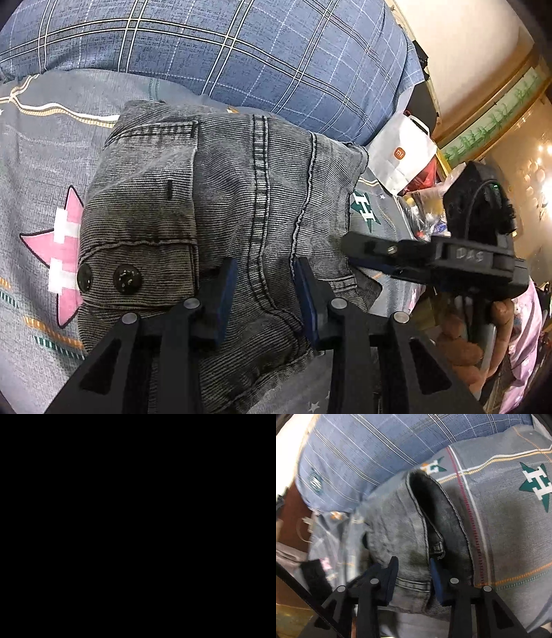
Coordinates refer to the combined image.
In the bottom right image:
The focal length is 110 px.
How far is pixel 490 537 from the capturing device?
5.29 inches

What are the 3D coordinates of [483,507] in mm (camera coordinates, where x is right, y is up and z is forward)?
(108, 29, 151)

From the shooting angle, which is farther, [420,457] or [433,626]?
[420,457]

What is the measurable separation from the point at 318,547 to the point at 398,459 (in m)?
0.579

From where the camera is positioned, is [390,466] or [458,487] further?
[390,466]

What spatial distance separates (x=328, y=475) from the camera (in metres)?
0.358

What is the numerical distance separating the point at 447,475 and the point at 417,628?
12.46 inches

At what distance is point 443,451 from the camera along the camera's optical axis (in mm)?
270

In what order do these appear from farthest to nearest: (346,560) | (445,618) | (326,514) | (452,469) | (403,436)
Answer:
1. (326,514)
2. (346,560)
3. (403,436)
4. (452,469)
5. (445,618)

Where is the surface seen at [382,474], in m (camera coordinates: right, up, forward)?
(-0.114, 0.186, 0.370)

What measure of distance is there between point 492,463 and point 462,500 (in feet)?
0.353

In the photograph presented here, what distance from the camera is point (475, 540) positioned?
0.484 feet

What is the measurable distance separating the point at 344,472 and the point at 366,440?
0.165 meters

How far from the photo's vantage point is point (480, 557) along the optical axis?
136 millimetres

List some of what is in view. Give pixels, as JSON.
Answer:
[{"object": "grey sheet", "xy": [512, 523]}, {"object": "folded layers", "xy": [396, 523]}]

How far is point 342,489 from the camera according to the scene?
0.415 metres

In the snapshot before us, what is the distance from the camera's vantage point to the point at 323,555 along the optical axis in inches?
16.74

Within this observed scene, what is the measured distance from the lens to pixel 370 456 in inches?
12.14
